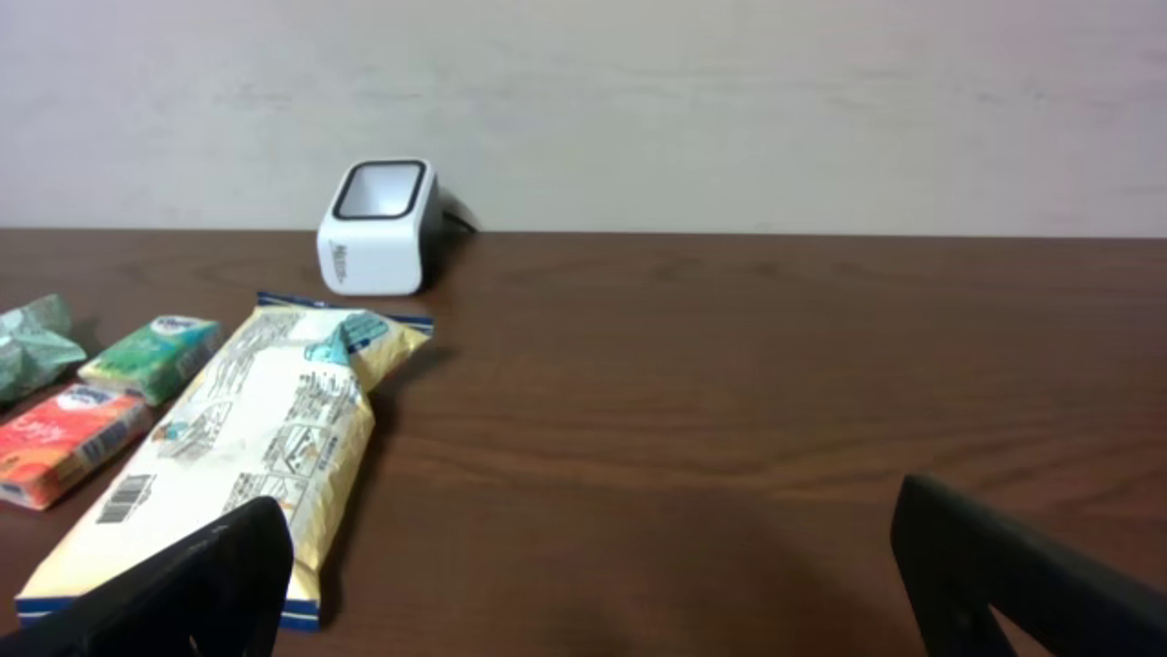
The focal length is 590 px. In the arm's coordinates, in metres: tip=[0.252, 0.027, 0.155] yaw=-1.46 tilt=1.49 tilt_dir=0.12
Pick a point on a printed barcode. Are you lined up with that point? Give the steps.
Printed barcode: at (126, 497)
Where the gripper would land if lowered vertically: below the image
Gap right in the image ≈ -0.220 m
Gap up in the image ≈ 0.135 m
Image right, in the arm's axes = (cos(yaw), sin(yaw)) = (cos(-1.46), sin(-1.46)) = (0.111, -0.994)
Image up, in the arm's axes = (-sin(yaw), cos(yaw)) = (0.994, 0.111)
Move = gap right × image right + gap up × image up = -0.220 × (0.111, -0.994) + 0.135 × (0.994, 0.111) = (0.110, 0.234) m
New position = tip + move = (0.252, 0.027) + (0.110, 0.234) = (0.362, 0.261) m
Length of the move = √(0.110² + 0.234²) = 0.259 m
Lined up (within 0.02 m)? 0.259 ≥ 0.02, so no
